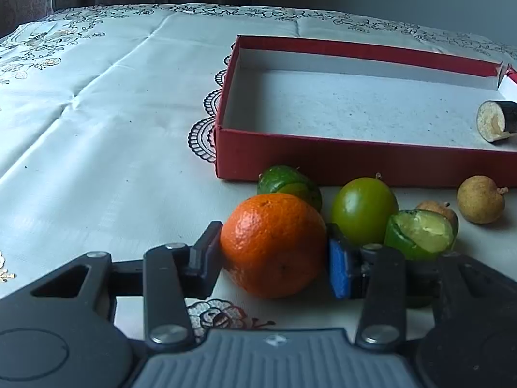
Estimate how far from the lens the red box is. Use cm. Just the number. 28.5
width of the small orange at 273,237, in cm? Just the number. 3.9
Which is nearer to us in this shot, the small orange at 273,237 or the green fruit at 287,180? small orange
